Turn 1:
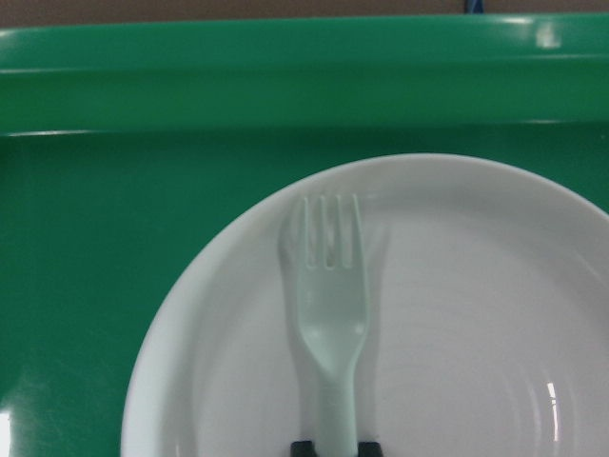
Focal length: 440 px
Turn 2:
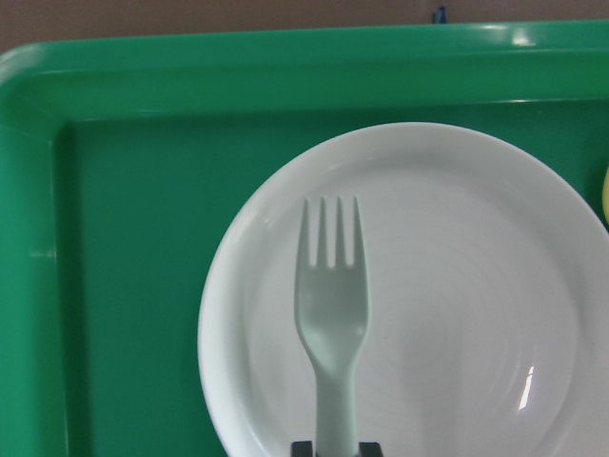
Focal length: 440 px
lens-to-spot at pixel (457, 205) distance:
20.1 centimetres
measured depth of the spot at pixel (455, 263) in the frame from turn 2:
20.1 centimetres
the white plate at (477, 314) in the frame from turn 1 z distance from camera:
14.7 centimetres
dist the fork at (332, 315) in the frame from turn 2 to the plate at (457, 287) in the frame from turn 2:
6.1 centimetres
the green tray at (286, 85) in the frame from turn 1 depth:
13.6 centimetres
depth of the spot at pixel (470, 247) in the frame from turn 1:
14.7 centimetres
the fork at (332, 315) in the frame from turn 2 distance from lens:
18.3 centimetres
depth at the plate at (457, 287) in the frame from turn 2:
20.0 centimetres
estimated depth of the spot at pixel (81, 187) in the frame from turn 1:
16.0 centimetres
